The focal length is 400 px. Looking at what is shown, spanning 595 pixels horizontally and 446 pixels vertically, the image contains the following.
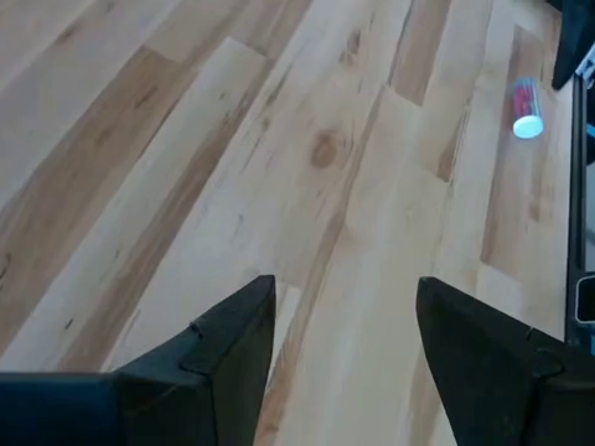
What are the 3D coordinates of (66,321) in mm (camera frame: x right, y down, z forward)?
(-124, 53, 220)

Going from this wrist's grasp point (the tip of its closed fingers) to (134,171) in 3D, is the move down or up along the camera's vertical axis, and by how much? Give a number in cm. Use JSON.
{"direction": "up", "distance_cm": 5.3}

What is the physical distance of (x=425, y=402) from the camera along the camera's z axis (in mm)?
268

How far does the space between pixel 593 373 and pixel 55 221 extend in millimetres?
256

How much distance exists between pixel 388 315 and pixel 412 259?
5.0 centimetres

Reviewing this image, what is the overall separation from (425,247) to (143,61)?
0.826 feet

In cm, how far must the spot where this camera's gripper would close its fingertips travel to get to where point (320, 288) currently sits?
16.6

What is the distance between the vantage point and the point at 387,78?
36.8 cm

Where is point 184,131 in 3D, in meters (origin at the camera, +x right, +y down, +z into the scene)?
(-0.078, -0.063, 0.282)

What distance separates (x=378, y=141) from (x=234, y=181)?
5.17 inches

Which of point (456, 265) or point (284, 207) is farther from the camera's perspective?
point (456, 265)

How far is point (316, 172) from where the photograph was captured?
1.003 feet

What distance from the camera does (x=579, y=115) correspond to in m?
0.452

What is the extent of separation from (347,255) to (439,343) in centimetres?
19.8

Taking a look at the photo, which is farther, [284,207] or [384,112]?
[384,112]

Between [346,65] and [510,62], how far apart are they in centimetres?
22.2

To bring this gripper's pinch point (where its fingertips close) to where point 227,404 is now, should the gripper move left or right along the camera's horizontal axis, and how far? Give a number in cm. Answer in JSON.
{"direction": "left", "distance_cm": 2.7}

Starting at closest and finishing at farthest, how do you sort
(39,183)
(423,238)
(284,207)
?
1. (39,183)
2. (284,207)
3. (423,238)

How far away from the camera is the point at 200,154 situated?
280mm

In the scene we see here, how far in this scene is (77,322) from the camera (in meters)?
0.221

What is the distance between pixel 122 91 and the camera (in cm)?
27.8

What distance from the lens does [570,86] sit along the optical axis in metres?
0.471

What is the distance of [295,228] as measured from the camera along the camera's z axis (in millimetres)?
283

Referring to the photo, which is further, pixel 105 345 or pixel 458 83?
pixel 458 83

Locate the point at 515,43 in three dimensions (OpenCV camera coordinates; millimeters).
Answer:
(259, -213, 464)

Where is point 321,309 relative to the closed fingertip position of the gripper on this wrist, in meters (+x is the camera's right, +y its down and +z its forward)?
(0.001, 0.038, 0.159)

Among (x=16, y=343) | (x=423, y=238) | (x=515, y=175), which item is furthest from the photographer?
(x=515, y=175)
